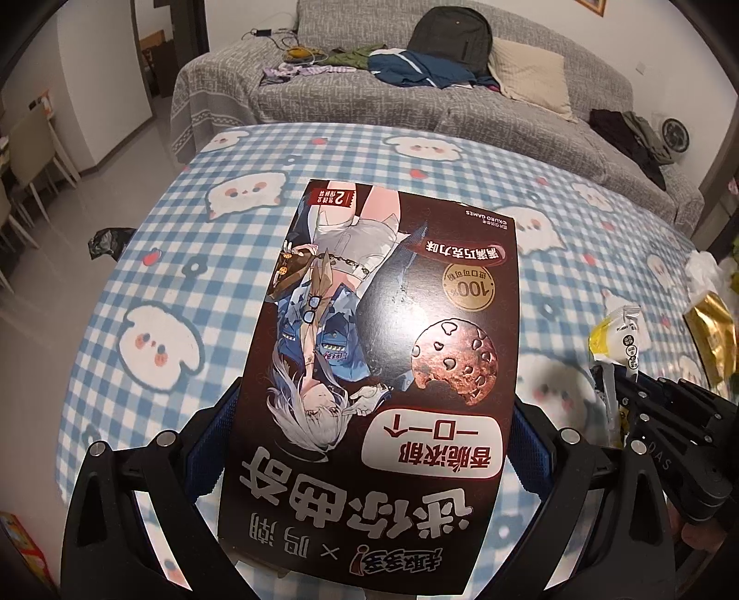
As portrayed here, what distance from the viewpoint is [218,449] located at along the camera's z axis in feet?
0.242

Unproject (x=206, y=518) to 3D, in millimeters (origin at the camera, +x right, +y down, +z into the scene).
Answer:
(-116, 155, 135)

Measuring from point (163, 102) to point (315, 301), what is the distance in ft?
11.902

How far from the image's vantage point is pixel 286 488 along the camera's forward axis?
71 millimetres

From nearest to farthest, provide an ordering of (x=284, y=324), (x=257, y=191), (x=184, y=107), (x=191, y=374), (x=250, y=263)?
1. (x=284, y=324)
2. (x=191, y=374)
3. (x=250, y=263)
4. (x=257, y=191)
5. (x=184, y=107)

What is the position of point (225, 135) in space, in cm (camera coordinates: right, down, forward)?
(-25.4, -30.2, 39.8)

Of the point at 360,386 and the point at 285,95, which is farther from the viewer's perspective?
the point at 285,95

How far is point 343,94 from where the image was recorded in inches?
26.90

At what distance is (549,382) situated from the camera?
0.205 m

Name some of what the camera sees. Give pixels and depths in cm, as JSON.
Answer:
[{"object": "grey sofa", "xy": [415, 102], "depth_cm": 68.5}, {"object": "dark snack box", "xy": [370, 369], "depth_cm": 8.6}]

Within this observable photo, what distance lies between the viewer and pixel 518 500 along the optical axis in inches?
6.07

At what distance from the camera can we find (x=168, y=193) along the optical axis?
0.310 m

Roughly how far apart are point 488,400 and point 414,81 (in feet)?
3.331

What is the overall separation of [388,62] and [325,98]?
1.145ft

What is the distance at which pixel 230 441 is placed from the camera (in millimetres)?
78

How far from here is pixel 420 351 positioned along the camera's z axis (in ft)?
0.287

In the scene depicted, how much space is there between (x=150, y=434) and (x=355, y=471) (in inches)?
7.89
